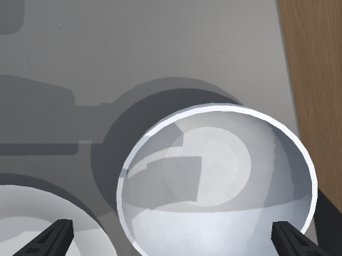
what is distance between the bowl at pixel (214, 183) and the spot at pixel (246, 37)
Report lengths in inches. 4
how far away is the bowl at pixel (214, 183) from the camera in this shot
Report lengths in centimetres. 24
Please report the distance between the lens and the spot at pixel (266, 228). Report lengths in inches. 9
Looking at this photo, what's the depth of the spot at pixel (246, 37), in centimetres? 21
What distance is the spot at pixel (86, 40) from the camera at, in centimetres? 21
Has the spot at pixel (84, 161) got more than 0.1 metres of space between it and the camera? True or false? true
